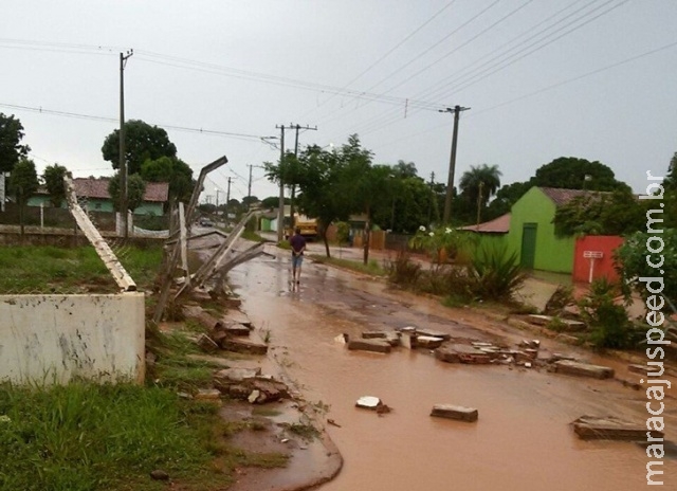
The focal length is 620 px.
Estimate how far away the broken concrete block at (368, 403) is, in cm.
654.7
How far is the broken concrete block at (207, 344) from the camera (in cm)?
819.5
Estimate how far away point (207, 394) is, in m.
5.81
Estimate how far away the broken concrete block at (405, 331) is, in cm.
1146.9
